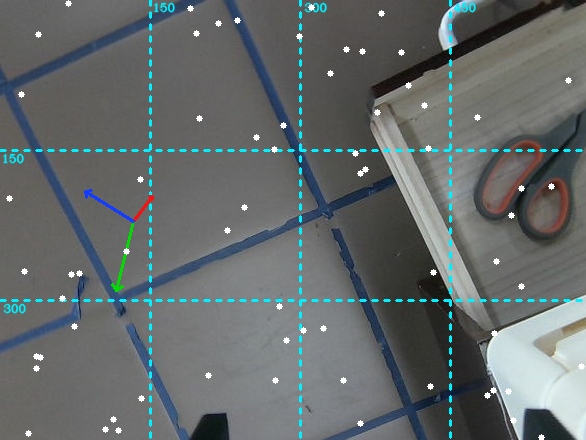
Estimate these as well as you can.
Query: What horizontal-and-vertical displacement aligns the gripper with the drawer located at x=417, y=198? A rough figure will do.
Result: 52 mm right and 74 mm up, then it's aligned.
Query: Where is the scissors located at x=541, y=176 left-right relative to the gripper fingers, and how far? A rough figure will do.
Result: Probably 154 mm right.
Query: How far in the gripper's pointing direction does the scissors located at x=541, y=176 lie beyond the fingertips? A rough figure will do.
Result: Approximately 247 mm.
